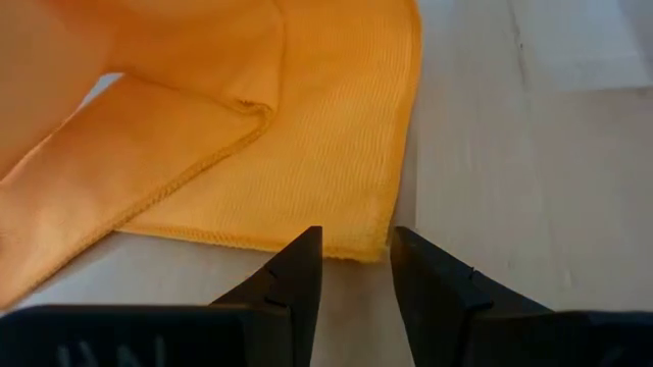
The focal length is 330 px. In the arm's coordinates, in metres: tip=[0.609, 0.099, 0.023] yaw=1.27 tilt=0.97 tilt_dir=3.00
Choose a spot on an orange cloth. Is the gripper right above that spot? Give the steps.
Orange cloth: pixel (235, 148)
Spot straight below the gripper: (366, 260)
Gap right in the picture ≈ -0.058 m
Gap up in the picture ≈ 0.058 m
Picture right, in the arm's axes = (cos(yaw), sin(yaw)) = (cos(1.27), sin(1.27)) = (0.296, 0.955)
Picture up, in the arm's axes = (-sin(yaw), cos(yaw)) = (-0.955, 0.296)
Move = gap right × picture right + gap up × picture up = -0.058 × (0.296, 0.955) + 0.058 × (-0.955, 0.296) = (-0.073, -0.038) m
Goal = tip + move = (0.609, 0.099) + (-0.073, -0.038) = (0.536, 0.061) m
Distance to move = √((-0.073)² + (-0.038)²) = 0.082 m
Lined up (within 0.02 m)? 0.082 ≥ 0.02, so no
